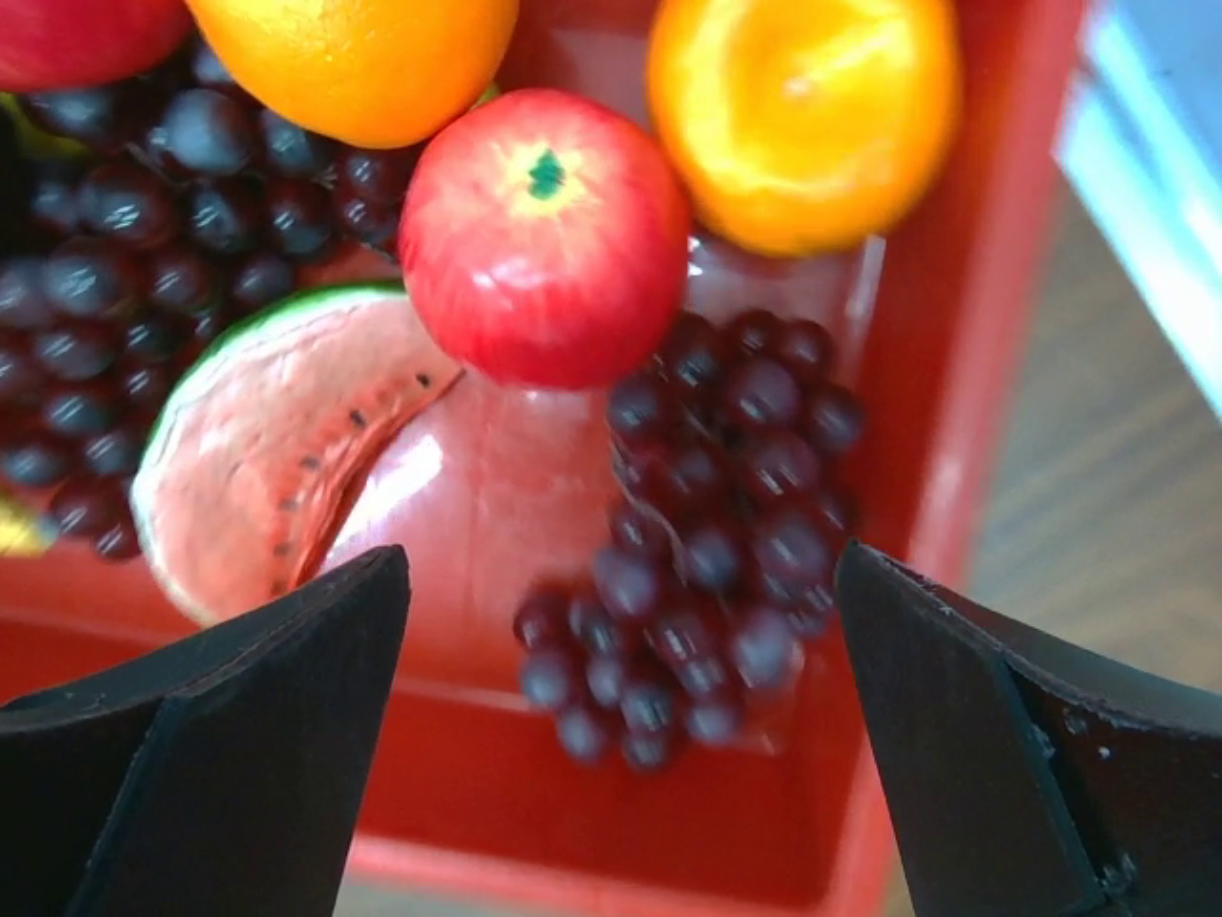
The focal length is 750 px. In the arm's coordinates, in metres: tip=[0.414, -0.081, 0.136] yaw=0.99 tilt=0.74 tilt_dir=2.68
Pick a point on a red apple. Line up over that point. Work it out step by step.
Red apple: pixel (545, 228)
Going straight down, the gripper lands at: (645, 503)
Gap right in the image ≈ -0.020 m
Gap up in the image ≈ 0.069 m
Image right, in the arm's axes = (cos(yaw), sin(yaw)) = (cos(0.99), sin(0.99)) = (0.549, 0.836)
Image up, in the arm's axes = (-sin(yaw), cos(yaw)) = (-0.836, 0.549)
Move = gap right * image right + gap up * image up = -0.020 * (0.549, 0.836) + 0.069 * (-0.836, 0.549) = (-0.069, 0.021) m
New position = tip + move = (0.414, -0.081) + (-0.069, 0.021) = (0.345, -0.060) m
Distance to move = sqrt((-0.069)^2 + 0.021^2) = 0.072 m
Lined up before the move (within 0.02 m)? 0.072 >= 0.02, so no
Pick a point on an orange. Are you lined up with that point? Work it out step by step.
Orange: pixel (808, 113)
Going straight down, the gripper lands at: (645, 503)
Gap right in the image ≈ 0.041 m
Gap up in the image ≈ 0.098 m
Image right, in the arm's axes = (cos(yaw), sin(yaw)) = (cos(0.99), sin(0.99)) = (0.549, 0.836)
Image up, in the arm's axes = (-sin(yaw), cos(yaw)) = (-0.836, 0.549)
Move = gap right * image right + gap up * image up = 0.041 * (0.549, 0.836) + 0.098 * (-0.836, 0.549) = (-0.059, 0.088) m
New position = tip + move = (0.414, -0.081) + (-0.059, 0.088) = (0.355, 0.007) m
Distance to move = sqrt((-0.059)^2 + 0.088^2) = 0.106 m
Lined up (within 0.02 m)? 0.106 >= 0.02, so no
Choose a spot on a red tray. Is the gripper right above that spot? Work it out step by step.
Red tray: pixel (770, 826)
Going straight down, the gripper lands at: (645, 503)
Gap right in the image ≈ 0.039 m
Gap up in the image ≈ -0.105 m
Image right, in the arm's axes = (cos(yaw), sin(yaw)) = (cos(0.99), sin(0.99)) = (0.549, 0.836)
Image up, in the arm's axes = (-sin(yaw), cos(yaw)) = (-0.836, 0.549)
Move = gap right * image right + gap up * image up = 0.039 * (0.549, 0.836) + (-0.105) * (-0.836, 0.549) = (0.109, -0.025) m
New position = tip + move = (0.414, -0.081) + (0.109, -0.025) = (0.523, -0.106) m
Distance to move = sqrt(0.109^2 + (-0.025)^2) = 0.112 m
Lined up (within 0.02 m)? 0.112 >= 0.02, so no
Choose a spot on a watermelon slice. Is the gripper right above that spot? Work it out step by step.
Watermelon slice: pixel (264, 438)
Going straight down, the gripper lands at: (645, 503)
Gap right in the image ≈ -0.122 m
Gap up in the image ≈ 0.015 m
Image right, in the arm's axes = (cos(yaw), sin(yaw)) = (cos(0.99), sin(0.99)) = (0.549, 0.836)
Image up, in the arm's axes = (-sin(yaw), cos(yaw)) = (-0.836, 0.549)
Move = gap right * image right + gap up * image up = -0.122 * (0.549, 0.836) + 0.015 * (-0.836, 0.549) = (-0.080, -0.094) m
New position = tip + move = (0.414, -0.081) + (-0.080, -0.094) = (0.334, -0.175) m
Distance to move = sqrt((-0.080)^2 + (-0.094)^2) = 0.123 m
Lined up (within 0.02 m)? 0.123 >= 0.02, so no
